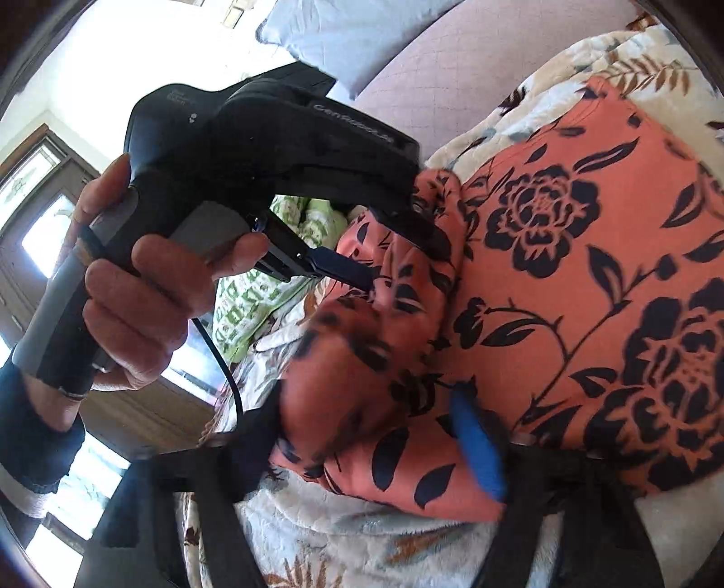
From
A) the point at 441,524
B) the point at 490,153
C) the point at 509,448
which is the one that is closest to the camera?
the point at 509,448

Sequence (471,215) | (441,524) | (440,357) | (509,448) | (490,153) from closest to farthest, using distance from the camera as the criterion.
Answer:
1. (509,448)
2. (441,524)
3. (440,357)
4. (471,215)
5. (490,153)

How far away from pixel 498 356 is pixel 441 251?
0.064 metres

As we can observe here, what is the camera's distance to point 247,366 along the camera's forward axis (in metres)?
0.626

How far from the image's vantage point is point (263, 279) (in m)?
0.496

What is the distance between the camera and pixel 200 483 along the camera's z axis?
0.054 meters

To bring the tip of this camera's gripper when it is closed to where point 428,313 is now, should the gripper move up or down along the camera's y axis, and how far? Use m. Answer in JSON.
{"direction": "up", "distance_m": 0.034}

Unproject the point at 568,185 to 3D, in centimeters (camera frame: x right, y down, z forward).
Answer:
(10.6, -6.5, 10.8)

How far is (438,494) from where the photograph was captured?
88 mm

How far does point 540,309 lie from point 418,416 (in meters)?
0.072

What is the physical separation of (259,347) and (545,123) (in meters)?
0.627

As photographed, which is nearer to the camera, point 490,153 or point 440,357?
point 440,357

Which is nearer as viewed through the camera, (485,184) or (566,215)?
(566,215)

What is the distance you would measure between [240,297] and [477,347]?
0.529 m

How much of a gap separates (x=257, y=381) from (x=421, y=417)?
1.479ft

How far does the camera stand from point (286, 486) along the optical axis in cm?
21.1

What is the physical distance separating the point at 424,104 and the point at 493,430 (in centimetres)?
41.6

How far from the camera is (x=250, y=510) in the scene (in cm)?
23.5

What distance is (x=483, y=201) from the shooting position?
16.5 cm

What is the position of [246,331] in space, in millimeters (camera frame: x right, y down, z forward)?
(-276, 51, 601)

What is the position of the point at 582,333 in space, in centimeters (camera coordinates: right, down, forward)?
(8.0, 0.9, 8.1)

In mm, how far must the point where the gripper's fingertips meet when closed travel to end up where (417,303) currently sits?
45

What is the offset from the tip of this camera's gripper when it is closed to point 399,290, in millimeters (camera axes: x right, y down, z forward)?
(14, -45, 3)

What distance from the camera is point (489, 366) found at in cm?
11.0

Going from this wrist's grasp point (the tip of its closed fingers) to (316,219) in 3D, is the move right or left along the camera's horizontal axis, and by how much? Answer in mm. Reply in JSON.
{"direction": "left", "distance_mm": 86}

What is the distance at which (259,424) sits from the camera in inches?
3.38
